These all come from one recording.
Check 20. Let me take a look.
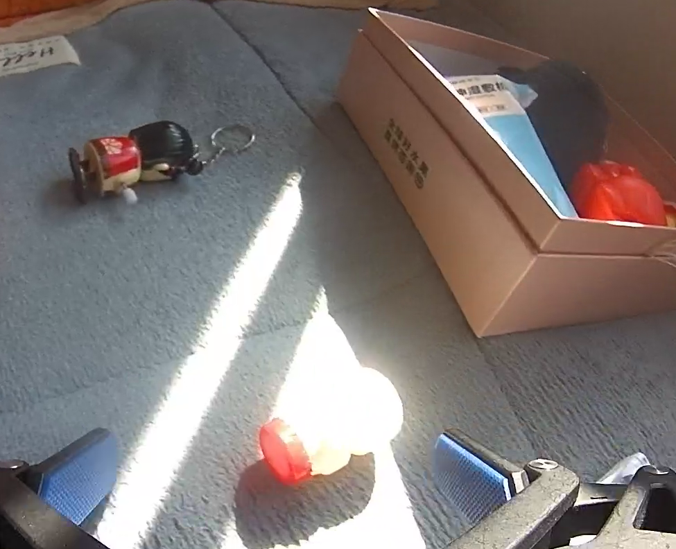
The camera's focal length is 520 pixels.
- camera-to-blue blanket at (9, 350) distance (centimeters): 16.0
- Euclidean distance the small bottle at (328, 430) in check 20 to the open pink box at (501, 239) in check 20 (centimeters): 10.6
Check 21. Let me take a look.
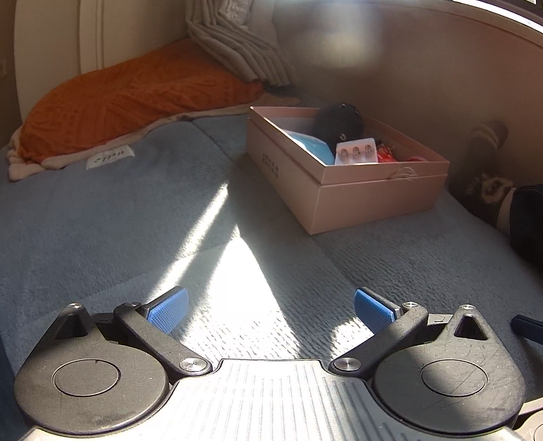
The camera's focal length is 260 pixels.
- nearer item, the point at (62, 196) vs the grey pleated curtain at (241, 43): point at (62, 196)
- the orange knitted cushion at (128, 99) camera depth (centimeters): 44.7
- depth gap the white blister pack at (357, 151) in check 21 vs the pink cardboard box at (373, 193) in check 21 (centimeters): 4.2
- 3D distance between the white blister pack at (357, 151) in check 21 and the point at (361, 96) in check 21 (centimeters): 36.8
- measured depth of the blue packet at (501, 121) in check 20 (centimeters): 25.3
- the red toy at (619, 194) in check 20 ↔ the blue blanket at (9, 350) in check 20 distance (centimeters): 28.8
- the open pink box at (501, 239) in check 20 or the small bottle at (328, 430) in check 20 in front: small bottle
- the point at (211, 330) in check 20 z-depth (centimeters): 19.5
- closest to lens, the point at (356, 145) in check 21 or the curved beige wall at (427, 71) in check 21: point at (356, 145) in check 21
